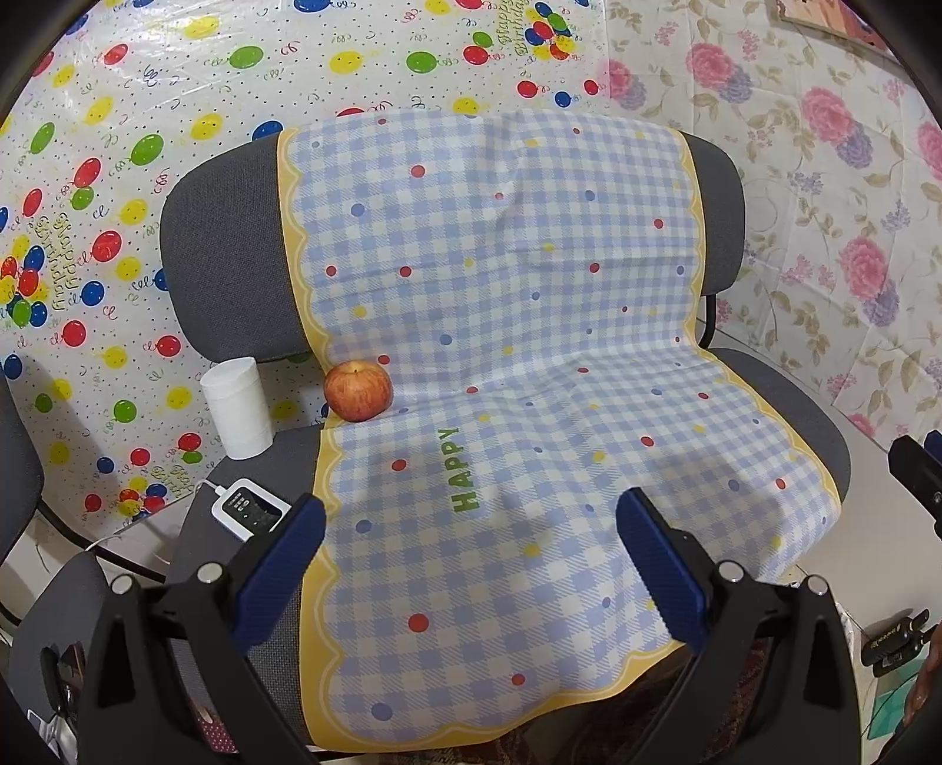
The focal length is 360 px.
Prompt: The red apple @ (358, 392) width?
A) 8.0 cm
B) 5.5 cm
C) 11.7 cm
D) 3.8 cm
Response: A)

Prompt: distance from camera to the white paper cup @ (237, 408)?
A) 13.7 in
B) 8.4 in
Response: A)

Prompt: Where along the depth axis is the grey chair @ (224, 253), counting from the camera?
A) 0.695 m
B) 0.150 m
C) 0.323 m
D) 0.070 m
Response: C)

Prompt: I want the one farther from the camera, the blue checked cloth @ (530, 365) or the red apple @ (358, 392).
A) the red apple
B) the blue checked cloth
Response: B)

